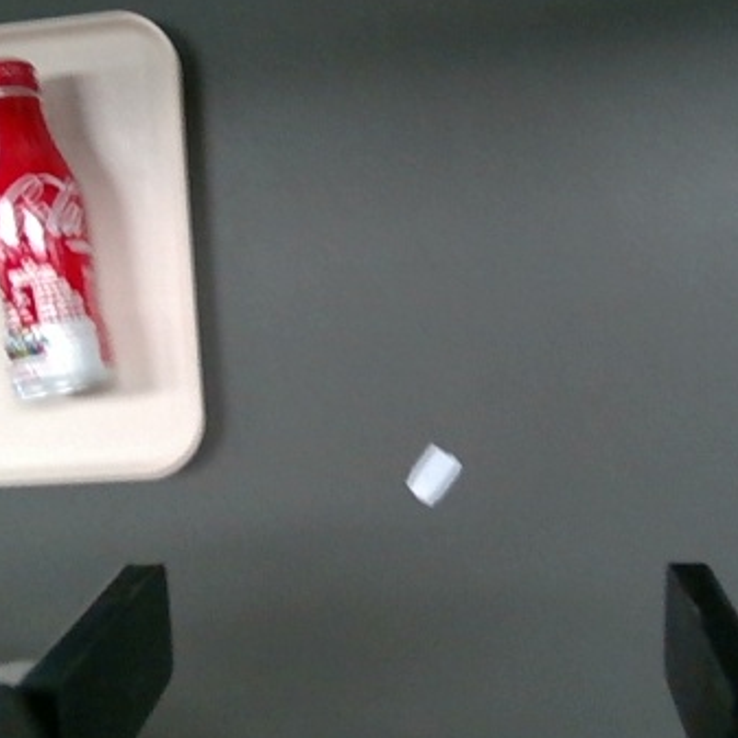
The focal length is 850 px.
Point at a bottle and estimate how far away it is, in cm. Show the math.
Location: (29, 200)
Edge pixels: (5, 59), (64, 393)
Apparent size = sqrt((64 - 5)^2 + (393 - 59)^2) = 339 px
Physical size ≈ 19.0 cm
Depth = focal length * physical size / apparent size = 850 * 19.0 / 339 = 47.6 cm
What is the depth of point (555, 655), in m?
0.47
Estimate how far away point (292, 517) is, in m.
0.48
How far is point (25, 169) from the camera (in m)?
0.46
